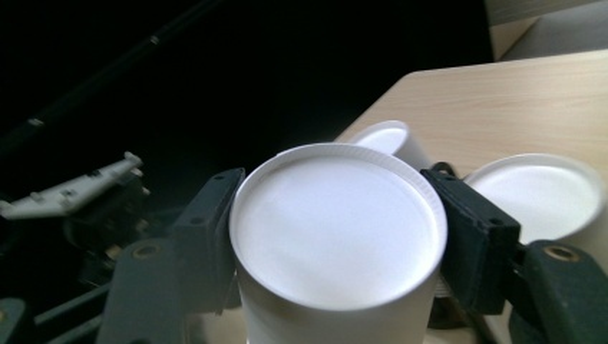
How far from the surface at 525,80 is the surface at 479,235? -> 46.6 cm.
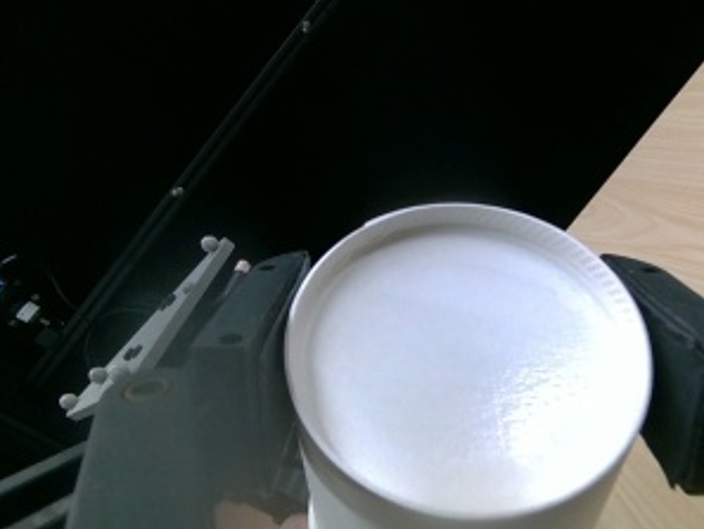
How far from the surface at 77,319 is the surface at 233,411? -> 115.5 cm.
